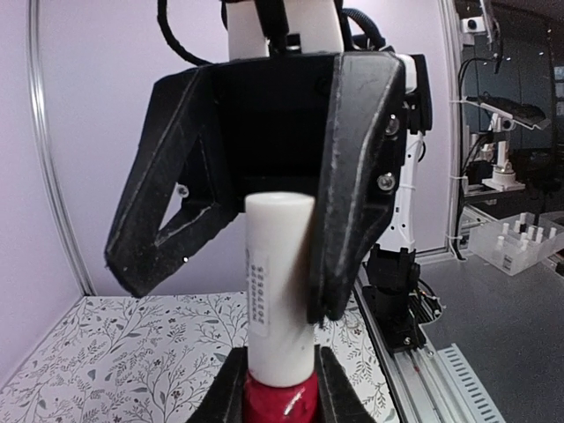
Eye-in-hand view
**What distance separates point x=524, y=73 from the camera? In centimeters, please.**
277.0

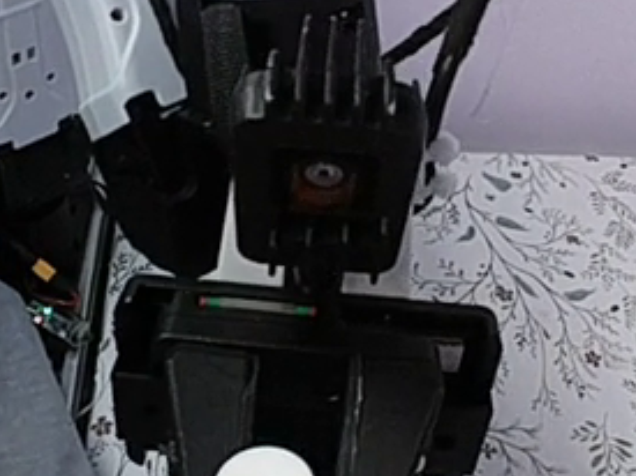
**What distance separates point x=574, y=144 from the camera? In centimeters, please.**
86.2

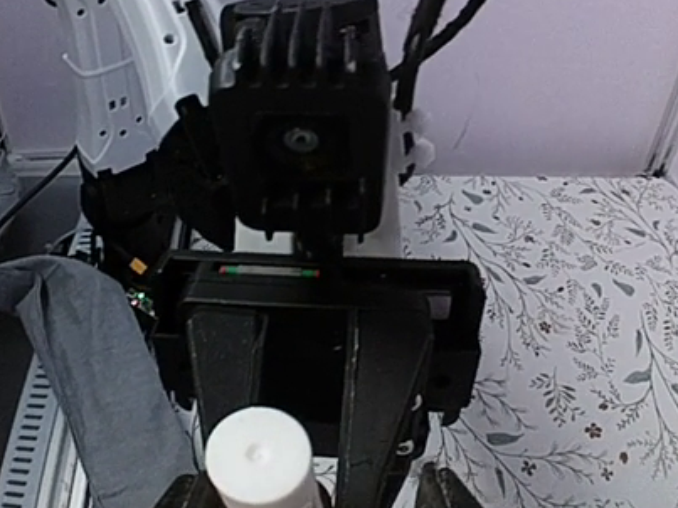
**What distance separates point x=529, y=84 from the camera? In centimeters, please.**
74.9

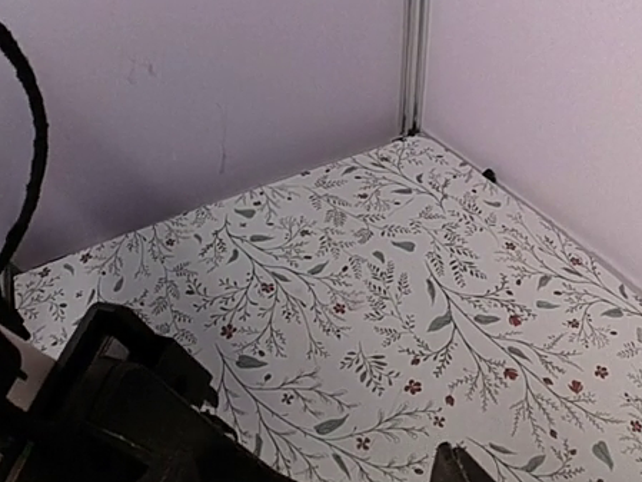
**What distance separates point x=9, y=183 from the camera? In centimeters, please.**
58.0

